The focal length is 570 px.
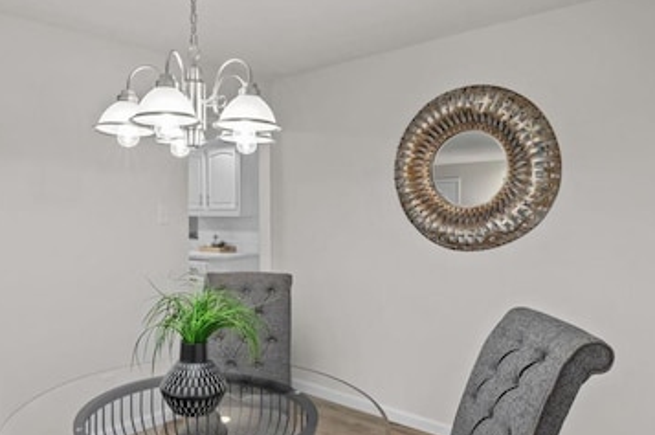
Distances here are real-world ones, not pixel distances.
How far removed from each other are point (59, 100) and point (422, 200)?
2.20 m

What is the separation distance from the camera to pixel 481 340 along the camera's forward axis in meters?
3.40

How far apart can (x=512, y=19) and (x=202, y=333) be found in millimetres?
2490

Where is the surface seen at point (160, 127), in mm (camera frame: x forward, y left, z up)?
(1590, 483, 258)

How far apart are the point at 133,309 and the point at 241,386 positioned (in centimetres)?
151

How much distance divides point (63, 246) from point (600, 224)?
9.22 feet

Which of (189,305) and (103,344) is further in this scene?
(103,344)

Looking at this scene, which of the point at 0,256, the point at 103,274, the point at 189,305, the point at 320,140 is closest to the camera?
the point at 189,305

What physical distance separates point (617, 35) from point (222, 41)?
2.08 meters

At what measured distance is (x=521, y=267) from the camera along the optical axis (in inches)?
129

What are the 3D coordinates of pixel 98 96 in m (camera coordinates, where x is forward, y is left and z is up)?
(3.21, 1.35, 0.71)

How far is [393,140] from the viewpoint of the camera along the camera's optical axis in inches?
148

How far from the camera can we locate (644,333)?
2918 millimetres

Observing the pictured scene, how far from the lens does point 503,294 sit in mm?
3327

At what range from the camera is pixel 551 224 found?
317 cm

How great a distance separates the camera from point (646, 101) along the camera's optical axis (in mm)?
2910

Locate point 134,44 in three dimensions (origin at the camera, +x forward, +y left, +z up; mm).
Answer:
(3383, 1190, 1060)

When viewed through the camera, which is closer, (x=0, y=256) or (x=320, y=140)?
(x=0, y=256)

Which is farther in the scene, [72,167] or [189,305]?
[72,167]

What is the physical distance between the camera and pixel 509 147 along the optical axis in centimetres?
328

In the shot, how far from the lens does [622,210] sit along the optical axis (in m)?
2.97

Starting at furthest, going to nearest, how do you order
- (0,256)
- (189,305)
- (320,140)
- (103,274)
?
(320,140)
(103,274)
(0,256)
(189,305)

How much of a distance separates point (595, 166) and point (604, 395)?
1137mm
